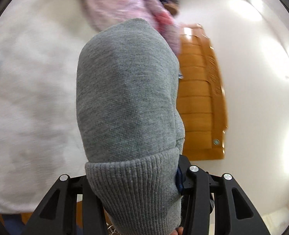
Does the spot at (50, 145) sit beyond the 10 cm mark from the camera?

Yes.

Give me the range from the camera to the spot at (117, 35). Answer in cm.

Approx. 7.1 cm.

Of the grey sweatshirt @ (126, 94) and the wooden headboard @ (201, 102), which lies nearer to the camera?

The grey sweatshirt.

